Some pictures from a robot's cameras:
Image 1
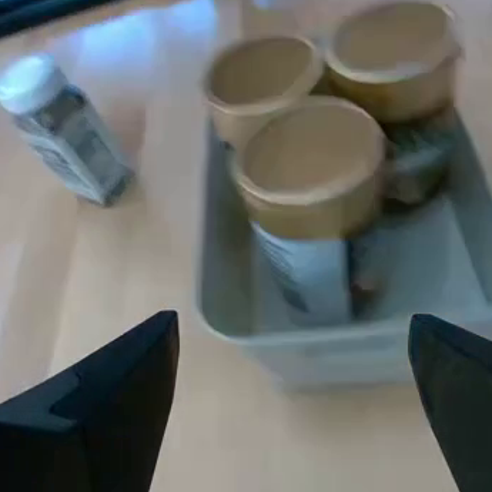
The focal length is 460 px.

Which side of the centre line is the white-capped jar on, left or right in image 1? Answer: Left.
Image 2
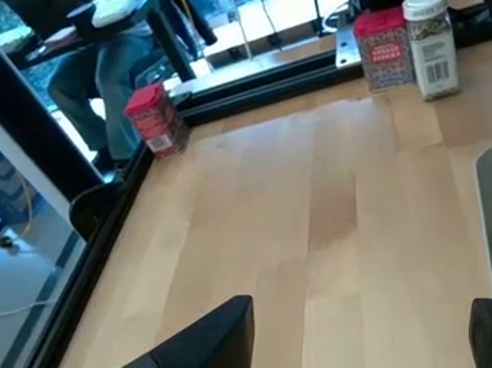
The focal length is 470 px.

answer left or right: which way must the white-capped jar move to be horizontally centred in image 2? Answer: Left.
